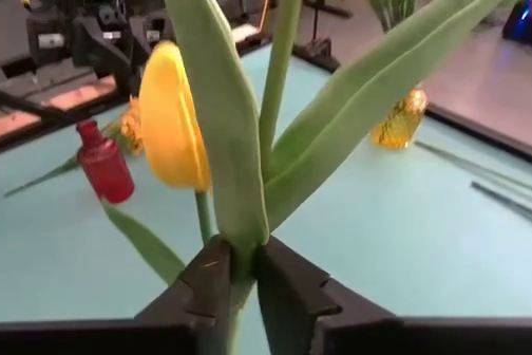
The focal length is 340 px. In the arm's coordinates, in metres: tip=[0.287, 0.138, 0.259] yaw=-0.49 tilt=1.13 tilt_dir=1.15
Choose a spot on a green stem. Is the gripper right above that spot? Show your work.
Green stem: pixel (284, 42)
Spot straight below the gripper: (249, 248)
Error right in the picture: about 0.017 m
Error up in the picture: about 0.038 m
Picture right, in the arm's axes = (cos(yaw), sin(yaw)) = (cos(-0.49), sin(-0.49)) = (0.882, -0.471)
Picture up, in the arm's axes = (-sin(yaw), cos(yaw)) = (0.471, 0.882)
Move = error right * picture right + error up * picture up = 0.017 * (0.882, -0.471) + 0.038 * (0.471, 0.882) = (0.033, 0.026) m
Goal = tip + move = (0.287, 0.138) + (0.033, 0.026) = (0.320, 0.164) m
Distance to move = sqrt(0.033^2 + 0.026^2) = 0.042 m
Lined up (within 0.02 m)? 0.042 >= 0.02, so no
